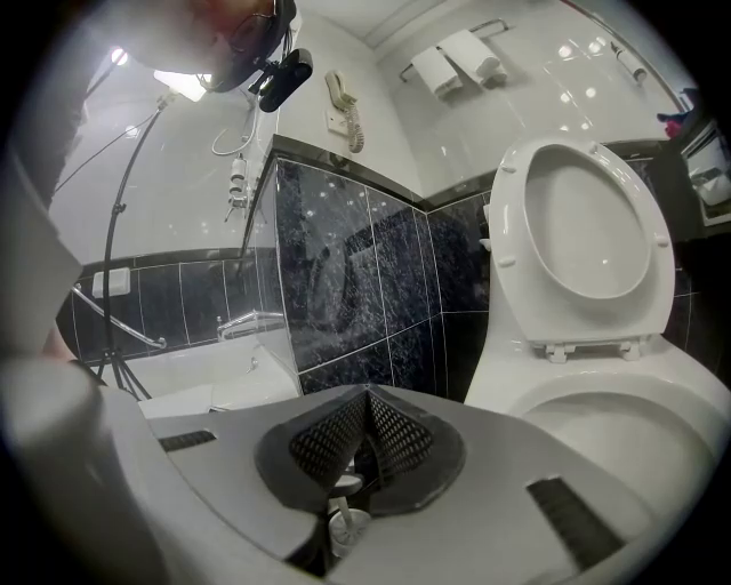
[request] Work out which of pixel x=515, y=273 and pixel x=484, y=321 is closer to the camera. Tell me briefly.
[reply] Pixel x=515, y=273 and pixel x=484, y=321 differ in depth, and the closer of them is pixel x=515, y=273.
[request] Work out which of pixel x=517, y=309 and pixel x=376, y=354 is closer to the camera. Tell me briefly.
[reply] Pixel x=517, y=309 and pixel x=376, y=354 differ in depth, and the closer of them is pixel x=517, y=309.
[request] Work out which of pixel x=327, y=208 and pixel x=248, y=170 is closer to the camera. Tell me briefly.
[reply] Pixel x=327, y=208 and pixel x=248, y=170 differ in depth, and the closer of them is pixel x=327, y=208.
